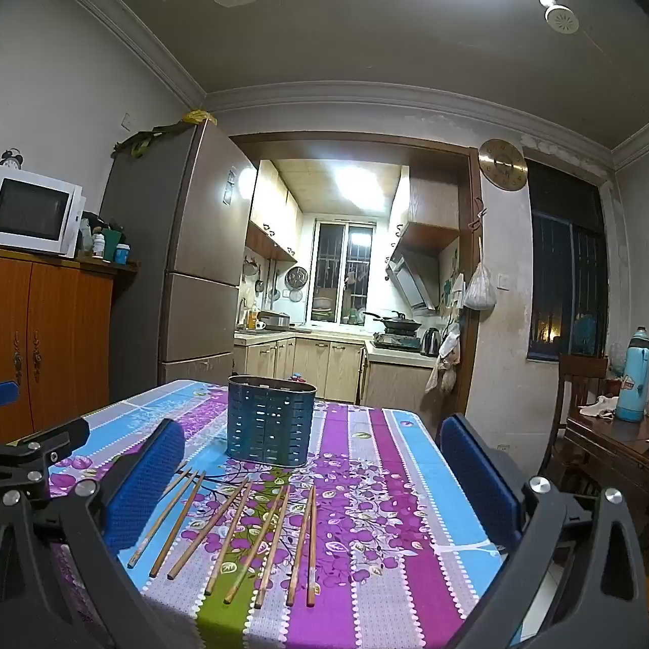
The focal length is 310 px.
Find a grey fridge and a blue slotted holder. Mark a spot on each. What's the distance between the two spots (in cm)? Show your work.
Grey fridge: at (178, 199), depth: about 106.9 cm
Blue slotted holder: at (267, 412), depth: about 49.1 cm
Difference in the image plane: about 80.9 cm
Depth difference = 106.9 - 49.1 = 57.8 cm
Distance = sqrt(difference in the image plane^2 + depth difference^2) = sqrt(80.9^2 + 57.8^2) = 99.4 cm
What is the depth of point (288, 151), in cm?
180.5
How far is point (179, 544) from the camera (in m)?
0.266
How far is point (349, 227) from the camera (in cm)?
388.1
